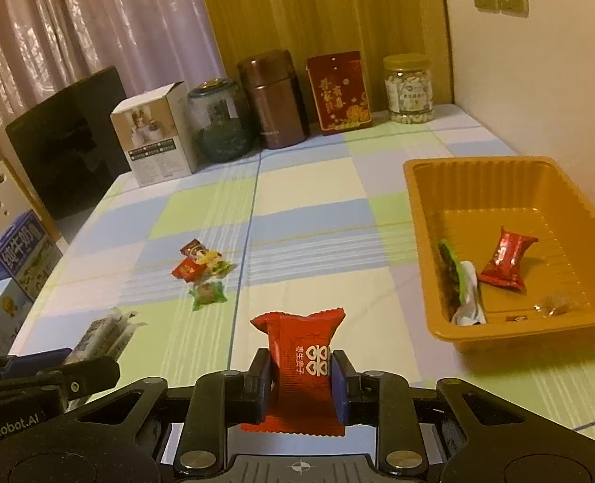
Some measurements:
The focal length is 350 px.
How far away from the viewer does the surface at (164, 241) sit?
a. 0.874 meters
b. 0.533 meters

b

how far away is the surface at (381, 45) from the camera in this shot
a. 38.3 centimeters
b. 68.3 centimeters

b

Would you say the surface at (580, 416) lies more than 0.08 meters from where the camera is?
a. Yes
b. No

a

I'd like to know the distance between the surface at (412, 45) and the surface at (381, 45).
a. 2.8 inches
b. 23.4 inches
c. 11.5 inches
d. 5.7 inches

a

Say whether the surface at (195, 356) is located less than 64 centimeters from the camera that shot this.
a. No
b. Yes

b

